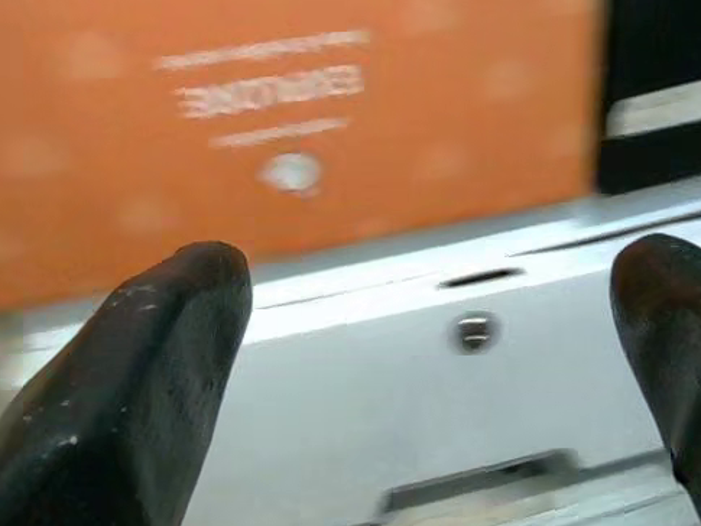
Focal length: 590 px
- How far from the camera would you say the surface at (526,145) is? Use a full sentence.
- Seen from the camera, the surface at (526,145) lies at a depth of 261 millimetres.
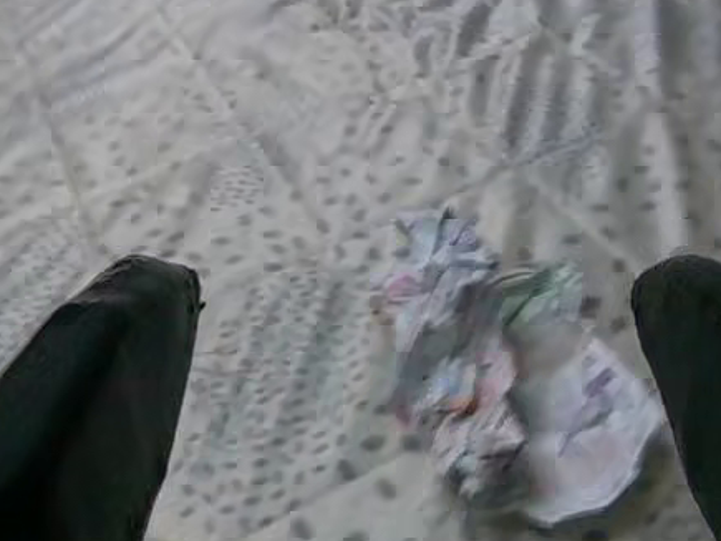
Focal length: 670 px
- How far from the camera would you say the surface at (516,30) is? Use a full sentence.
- Seen from the camera, the surface at (516,30) lies at a depth of 407 millimetres.
